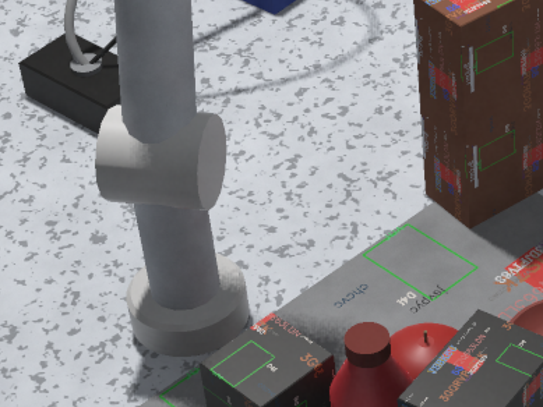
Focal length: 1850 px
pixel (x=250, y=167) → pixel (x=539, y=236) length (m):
0.3
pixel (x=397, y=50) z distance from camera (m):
1.7
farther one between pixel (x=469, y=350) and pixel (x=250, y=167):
pixel (x=250, y=167)
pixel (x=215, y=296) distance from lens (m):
1.4
